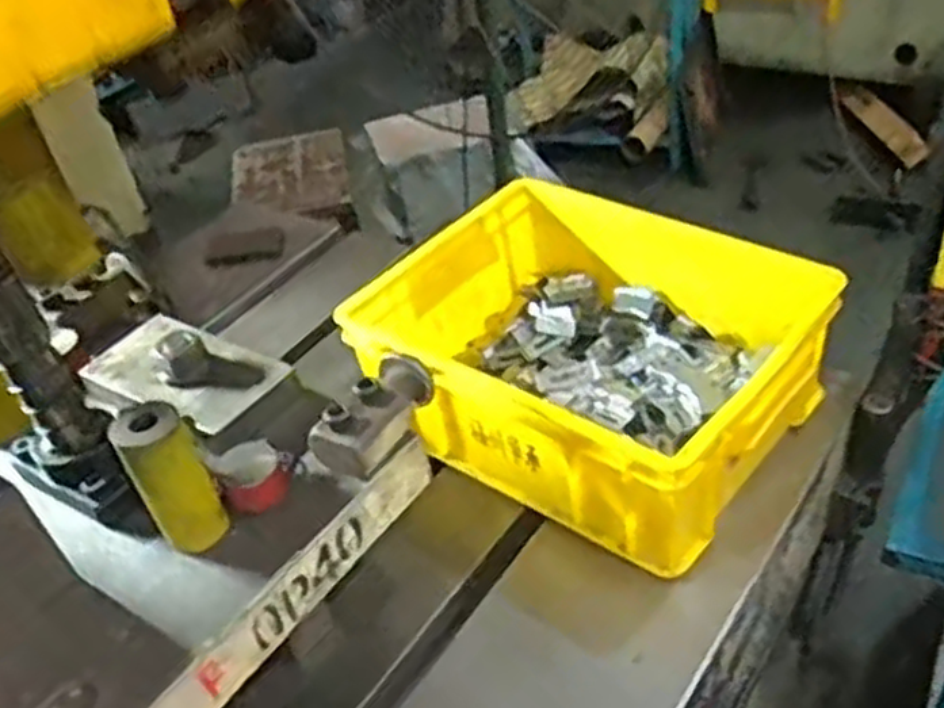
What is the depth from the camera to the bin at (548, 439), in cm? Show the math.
Edge pixels: (411, 249), (777, 443)
True size across the view ≈ 34.9 cm
Apparent size = √((777 - 411)² + (443 - 249)²) = 414 px
Focal length ≈ 950 px
Depth = focal length × true size / apparent size = 950 × 34.9 / 414 = 80.1 cm
